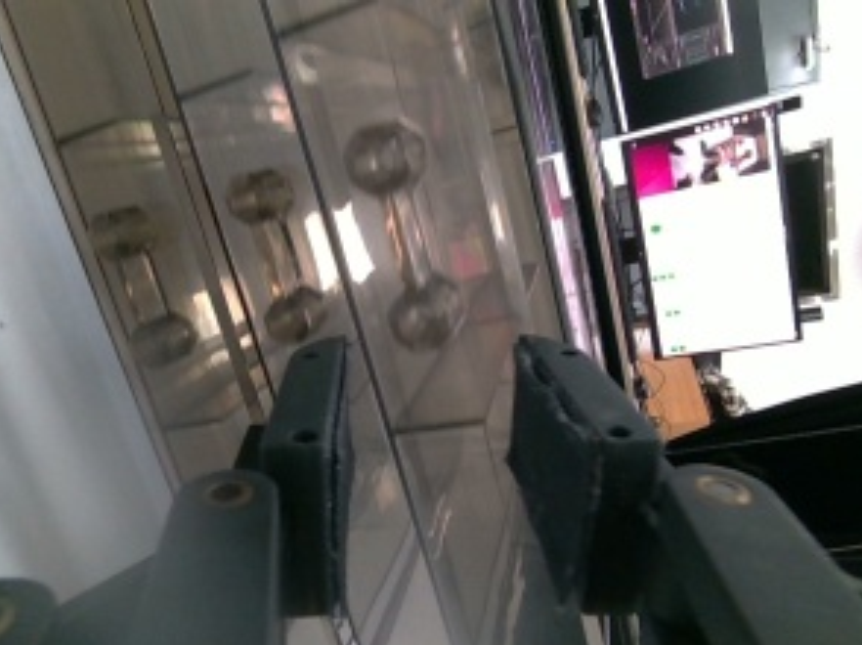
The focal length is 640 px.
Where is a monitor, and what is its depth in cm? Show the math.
Pixel: (705, 165)
Edge pixels: (697, 120), (727, 347)
Size in pixels = √((727 - 697)² + (347 - 120)²) = 229 px
True size ≈ 54.3 cm
Depth = focal length × true size / size in pixels = 640 × 54.3 / 229 = 151.8 cm
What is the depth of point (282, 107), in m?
0.11
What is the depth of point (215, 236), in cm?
13.6
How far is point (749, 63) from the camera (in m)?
1.40
